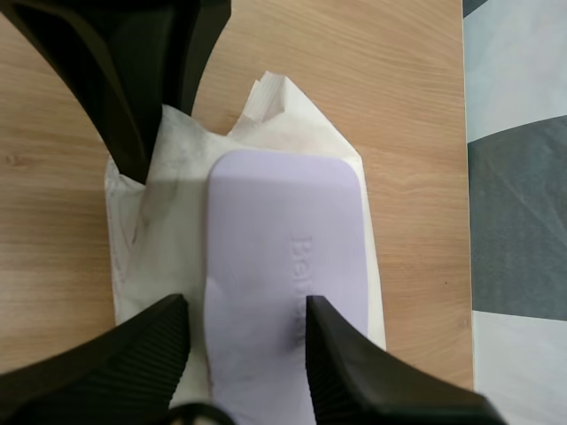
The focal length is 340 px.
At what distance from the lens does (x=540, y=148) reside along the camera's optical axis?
0.27 m

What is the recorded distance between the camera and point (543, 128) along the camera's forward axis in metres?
0.27

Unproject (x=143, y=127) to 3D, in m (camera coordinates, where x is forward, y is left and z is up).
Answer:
(0.119, 0.050, 0.031)

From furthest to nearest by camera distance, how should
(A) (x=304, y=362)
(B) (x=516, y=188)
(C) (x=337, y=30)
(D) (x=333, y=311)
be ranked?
1. (B) (x=516, y=188)
2. (C) (x=337, y=30)
3. (A) (x=304, y=362)
4. (D) (x=333, y=311)

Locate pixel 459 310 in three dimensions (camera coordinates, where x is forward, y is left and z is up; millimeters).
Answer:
(293, -150, -81)

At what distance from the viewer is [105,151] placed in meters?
0.17

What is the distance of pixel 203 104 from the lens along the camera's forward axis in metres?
0.19

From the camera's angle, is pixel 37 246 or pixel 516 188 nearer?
pixel 37 246

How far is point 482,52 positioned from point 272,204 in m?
0.31

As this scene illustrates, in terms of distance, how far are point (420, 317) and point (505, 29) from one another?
0.879ft

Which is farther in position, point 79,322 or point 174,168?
point 79,322

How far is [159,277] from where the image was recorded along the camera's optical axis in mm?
116

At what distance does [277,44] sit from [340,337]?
0.655 feet

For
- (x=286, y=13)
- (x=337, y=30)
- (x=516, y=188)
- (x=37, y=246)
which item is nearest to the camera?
(x=37, y=246)

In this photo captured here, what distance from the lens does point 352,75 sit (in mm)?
252

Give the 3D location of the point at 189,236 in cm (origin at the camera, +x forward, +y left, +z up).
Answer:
(11.3, 3.2, -0.7)

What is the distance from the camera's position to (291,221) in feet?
0.41

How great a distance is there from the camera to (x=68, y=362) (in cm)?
6.6

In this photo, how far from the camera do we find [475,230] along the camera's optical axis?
30.6cm

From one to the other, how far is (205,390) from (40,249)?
101mm

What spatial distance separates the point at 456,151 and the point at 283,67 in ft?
0.60

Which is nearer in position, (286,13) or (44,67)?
(44,67)

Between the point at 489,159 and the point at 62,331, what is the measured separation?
1.100ft
